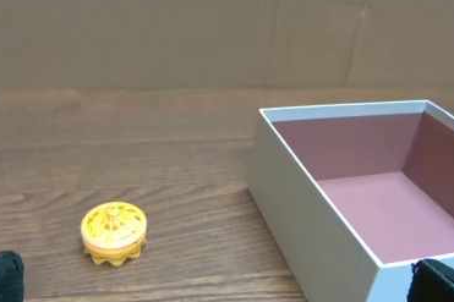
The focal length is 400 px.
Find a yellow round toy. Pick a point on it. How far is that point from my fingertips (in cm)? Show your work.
Where the fingertips would meet: at (214, 273), depth ~ 9.5 cm
Yellow round toy: at (115, 220), depth ~ 31.8 cm
Ahead = object depth - fingertip depth = 31.8 - 9.5 = 22.3 cm
Right of the fingertips ~ -8.2 cm
Down from the fingertips ~ 3.7 cm
Straight-line distance = sqrt(ahead**2 + right**2 + down**2) = sqrt(22.3**2 + (-8.2)**2 + 3.7**2) = 24.0 cm
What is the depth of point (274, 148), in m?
0.34
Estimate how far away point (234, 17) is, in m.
0.58
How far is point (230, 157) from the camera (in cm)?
46.1
